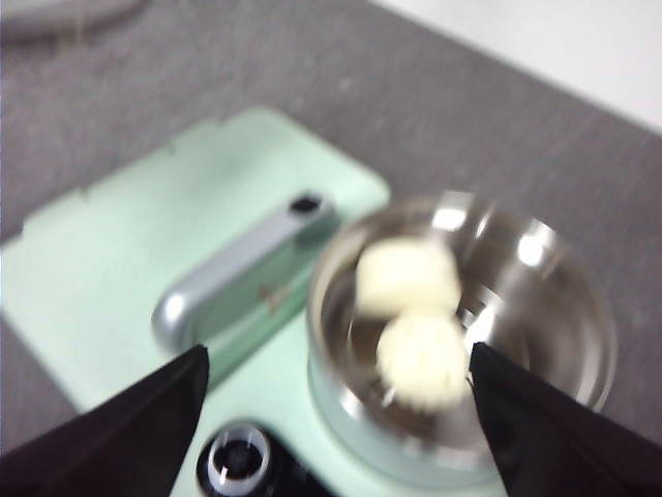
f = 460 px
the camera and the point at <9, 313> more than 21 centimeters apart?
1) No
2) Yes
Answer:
2
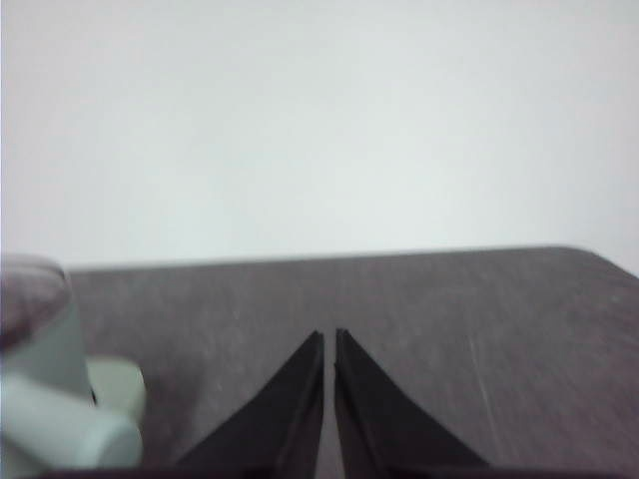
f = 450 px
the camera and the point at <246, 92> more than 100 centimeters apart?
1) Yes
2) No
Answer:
2
